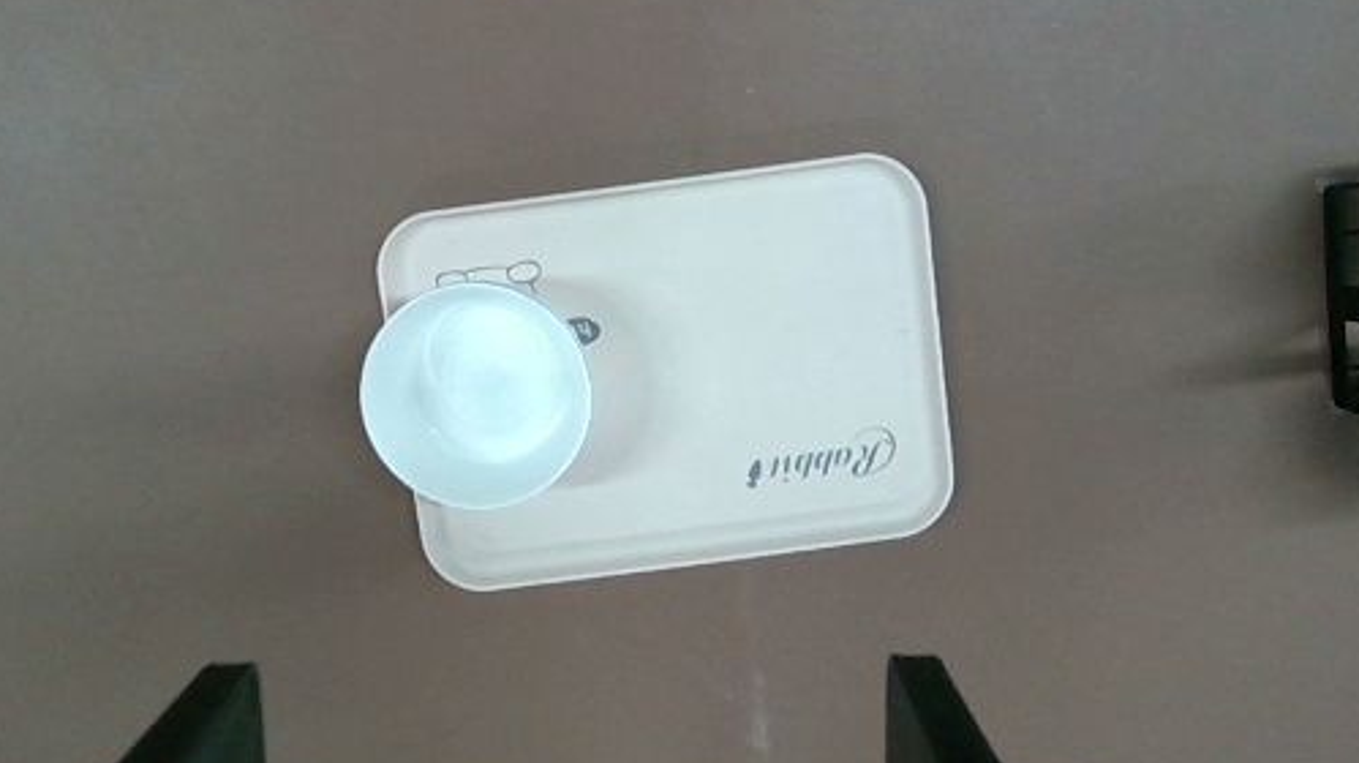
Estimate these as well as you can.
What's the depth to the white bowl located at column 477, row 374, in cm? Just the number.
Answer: 58.1
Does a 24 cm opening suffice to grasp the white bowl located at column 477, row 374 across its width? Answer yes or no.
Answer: Yes.
